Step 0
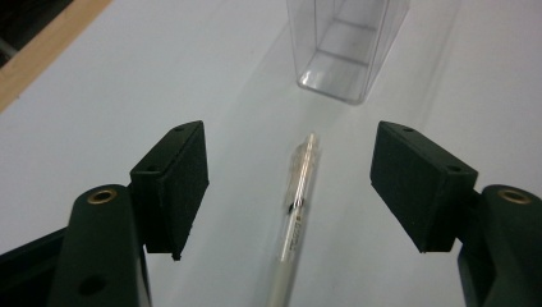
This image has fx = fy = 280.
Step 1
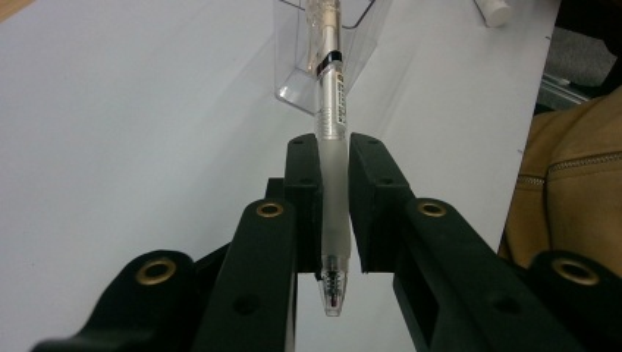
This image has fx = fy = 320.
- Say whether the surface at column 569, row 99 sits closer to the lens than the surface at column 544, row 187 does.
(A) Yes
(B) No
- B
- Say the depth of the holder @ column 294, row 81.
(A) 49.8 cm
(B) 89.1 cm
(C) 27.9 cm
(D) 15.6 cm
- C
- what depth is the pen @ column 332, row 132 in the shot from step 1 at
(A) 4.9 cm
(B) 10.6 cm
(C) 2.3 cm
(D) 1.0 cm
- B
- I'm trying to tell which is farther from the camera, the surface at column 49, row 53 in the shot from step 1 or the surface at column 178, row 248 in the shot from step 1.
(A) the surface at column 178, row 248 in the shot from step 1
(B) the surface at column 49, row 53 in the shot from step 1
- B
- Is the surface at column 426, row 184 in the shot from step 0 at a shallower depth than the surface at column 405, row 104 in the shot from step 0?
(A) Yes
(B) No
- A
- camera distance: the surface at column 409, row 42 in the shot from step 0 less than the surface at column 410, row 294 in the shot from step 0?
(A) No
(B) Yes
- A
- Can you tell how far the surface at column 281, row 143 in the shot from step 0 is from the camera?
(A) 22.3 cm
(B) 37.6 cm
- A
